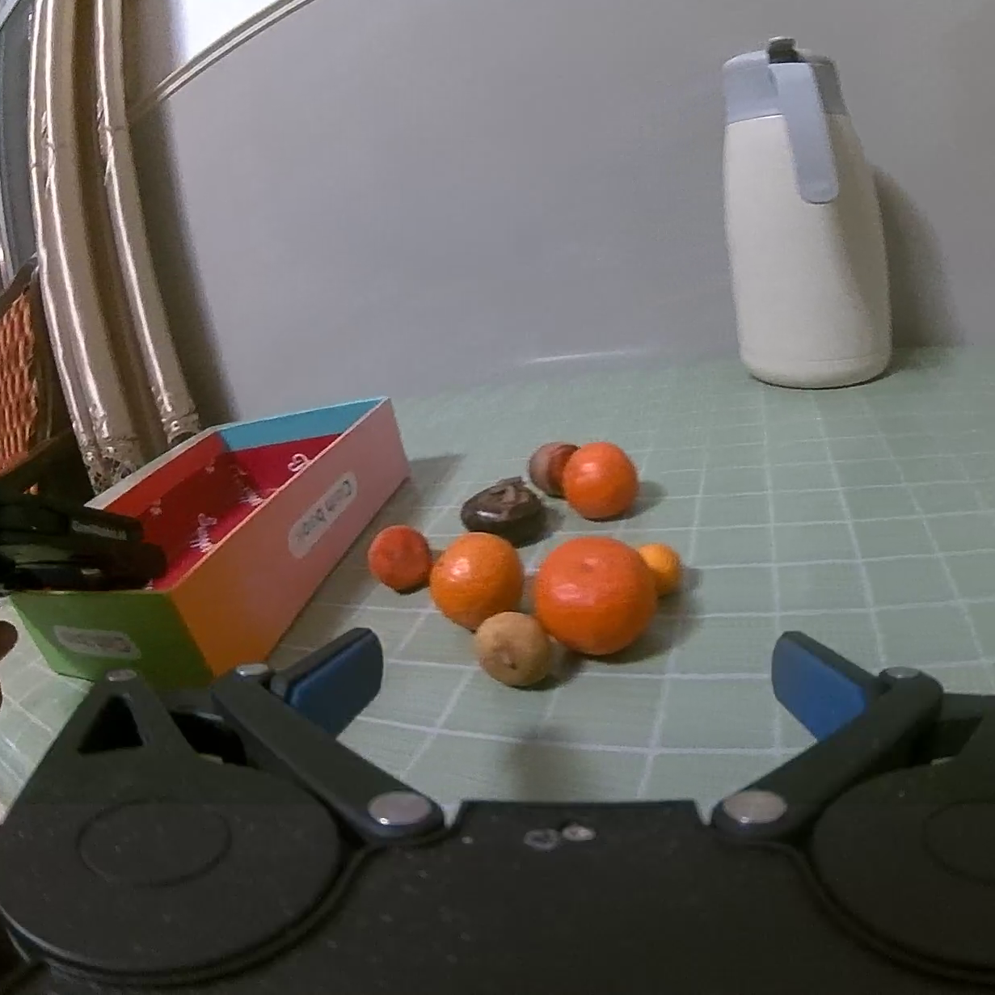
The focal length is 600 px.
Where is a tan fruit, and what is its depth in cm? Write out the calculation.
Position in the image: (511, 646)
Edge pixels: (500, 614), (526, 685)
Size in the image = sqrt((526 - 500)^2 + (685 - 614)^2) = 76 px
Real size: about 2.6 cm
Depth = focal length * real size / size in the image = 600 * 2.6 / 76 = 20.5 cm
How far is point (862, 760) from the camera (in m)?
0.063
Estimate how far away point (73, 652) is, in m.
0.216
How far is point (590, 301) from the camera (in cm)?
57.9
